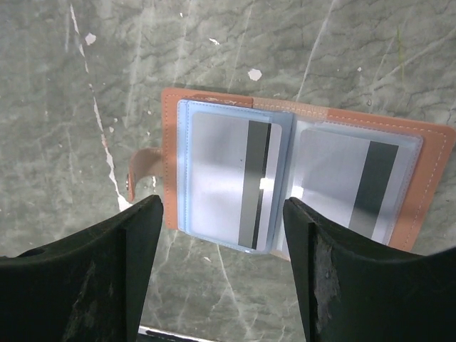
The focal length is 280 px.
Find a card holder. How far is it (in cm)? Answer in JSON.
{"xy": [231, 162], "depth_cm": 17.1}
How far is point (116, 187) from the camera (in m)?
0.22
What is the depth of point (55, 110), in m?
0.21
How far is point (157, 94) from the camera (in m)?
0.18
